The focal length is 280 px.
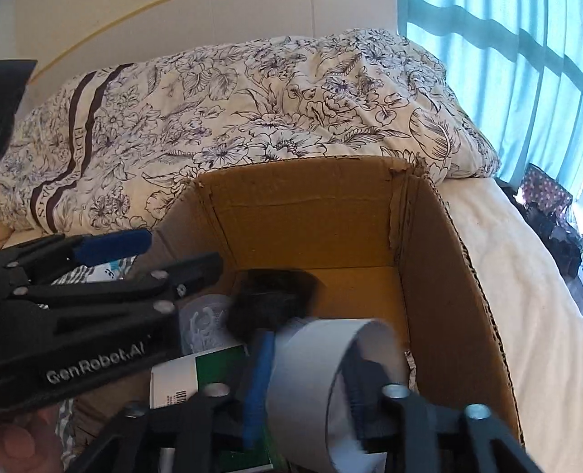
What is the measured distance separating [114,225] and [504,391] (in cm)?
58.8

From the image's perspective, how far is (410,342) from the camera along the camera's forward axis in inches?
9.92

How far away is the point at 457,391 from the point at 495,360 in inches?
2.07

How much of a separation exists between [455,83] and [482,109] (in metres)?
0.199

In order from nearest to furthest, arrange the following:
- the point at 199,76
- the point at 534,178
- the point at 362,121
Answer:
1. the point at 362,121
2. the point at 199,76
3. the point at 534,178

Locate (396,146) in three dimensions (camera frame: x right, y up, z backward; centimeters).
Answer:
(15.5, 13.9, -38.6)

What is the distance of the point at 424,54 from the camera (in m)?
0.606

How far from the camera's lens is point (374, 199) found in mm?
269

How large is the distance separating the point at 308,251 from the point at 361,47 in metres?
0.494

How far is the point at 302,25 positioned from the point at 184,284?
1.157m

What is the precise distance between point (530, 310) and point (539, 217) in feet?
4.468

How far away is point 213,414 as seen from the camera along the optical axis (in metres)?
0.062

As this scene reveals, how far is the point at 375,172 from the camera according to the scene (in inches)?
9.78

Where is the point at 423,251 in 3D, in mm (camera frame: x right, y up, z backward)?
(115, -11, -225)

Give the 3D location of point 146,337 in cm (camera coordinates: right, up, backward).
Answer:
(-4.8, -3.2, -7.9)

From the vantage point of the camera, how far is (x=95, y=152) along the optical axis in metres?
0.638

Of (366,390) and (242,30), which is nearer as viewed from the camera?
(366,390)

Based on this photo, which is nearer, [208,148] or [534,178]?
[208,148]

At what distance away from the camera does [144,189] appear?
456 millimetres

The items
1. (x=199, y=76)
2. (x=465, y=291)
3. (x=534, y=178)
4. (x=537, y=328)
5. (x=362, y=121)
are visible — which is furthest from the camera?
(x=534, y=178)

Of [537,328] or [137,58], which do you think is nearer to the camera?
[537,328]

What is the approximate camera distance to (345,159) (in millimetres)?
246

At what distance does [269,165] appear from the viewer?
25.7 cm
